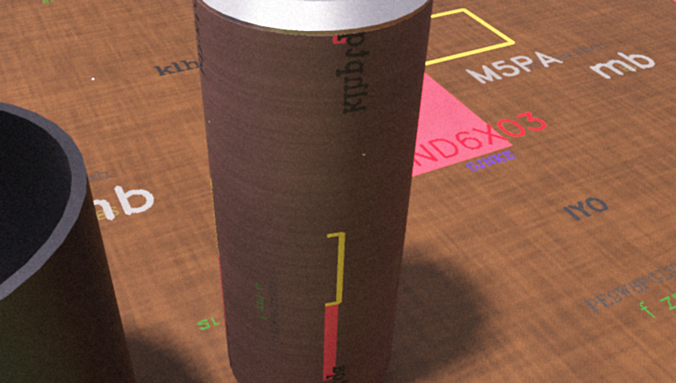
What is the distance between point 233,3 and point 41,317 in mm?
70

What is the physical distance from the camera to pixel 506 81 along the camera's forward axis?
15.17 inches

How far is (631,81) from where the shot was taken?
390 mm

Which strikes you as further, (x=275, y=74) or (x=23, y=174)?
(x=23, y=174)

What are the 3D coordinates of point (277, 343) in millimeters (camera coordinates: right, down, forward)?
(-16, 41, 197)

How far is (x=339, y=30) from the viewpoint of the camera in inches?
5.45

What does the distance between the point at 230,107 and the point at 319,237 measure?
38mm

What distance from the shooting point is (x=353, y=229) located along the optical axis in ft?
0.565

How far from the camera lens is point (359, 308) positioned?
192 mm

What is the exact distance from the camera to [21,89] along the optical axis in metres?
0.364

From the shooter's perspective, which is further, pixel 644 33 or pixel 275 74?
pixel 644 33

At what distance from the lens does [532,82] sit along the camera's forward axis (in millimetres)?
386

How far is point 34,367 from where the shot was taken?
0.137m

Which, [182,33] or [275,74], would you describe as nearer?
[275,74]

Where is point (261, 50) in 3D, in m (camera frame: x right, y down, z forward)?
(-0.015, -0.028, 0.142)

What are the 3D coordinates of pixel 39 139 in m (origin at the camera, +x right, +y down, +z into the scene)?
(-0.070, -0.012, 0.169)

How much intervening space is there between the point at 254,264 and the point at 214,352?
0.231 ft

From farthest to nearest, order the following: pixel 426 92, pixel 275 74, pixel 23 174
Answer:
pixel 426 92 → pixel 23 174 → pixel 275 74

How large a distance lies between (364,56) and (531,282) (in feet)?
0.507

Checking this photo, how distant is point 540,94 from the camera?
376 millimetres

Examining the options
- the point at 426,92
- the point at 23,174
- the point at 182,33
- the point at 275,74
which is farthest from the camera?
the point at 182,33

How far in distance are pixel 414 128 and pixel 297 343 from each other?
68 millimetres

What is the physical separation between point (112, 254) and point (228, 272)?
0.320 ft
